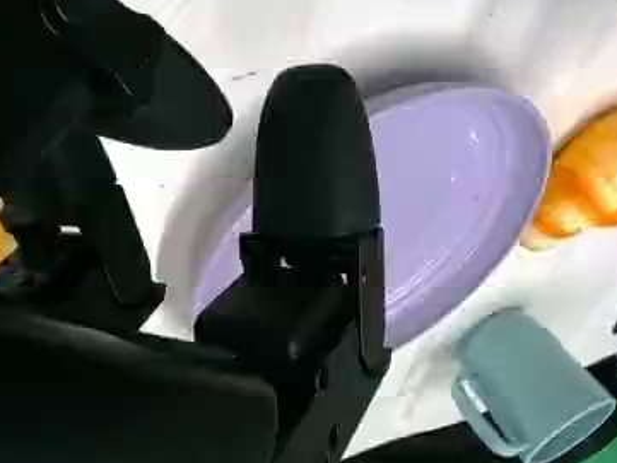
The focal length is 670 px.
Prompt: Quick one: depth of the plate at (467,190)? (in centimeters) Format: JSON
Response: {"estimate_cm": 36}

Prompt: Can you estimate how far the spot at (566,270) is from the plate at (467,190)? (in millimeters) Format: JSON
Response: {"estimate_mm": 195}

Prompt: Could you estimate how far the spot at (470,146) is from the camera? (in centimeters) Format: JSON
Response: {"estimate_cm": 33}

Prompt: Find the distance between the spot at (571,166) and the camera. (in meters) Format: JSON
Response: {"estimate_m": 0.37}

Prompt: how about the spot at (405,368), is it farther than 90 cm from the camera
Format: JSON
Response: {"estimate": false}

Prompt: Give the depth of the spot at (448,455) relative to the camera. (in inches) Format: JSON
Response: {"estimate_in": 36}

